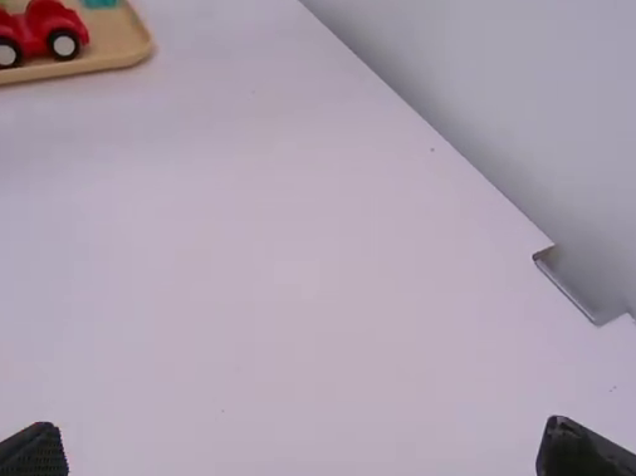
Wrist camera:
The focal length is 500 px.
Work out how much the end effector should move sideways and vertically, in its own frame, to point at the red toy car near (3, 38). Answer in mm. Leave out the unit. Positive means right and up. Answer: [-241, 67]
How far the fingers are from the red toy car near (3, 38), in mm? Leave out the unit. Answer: 443
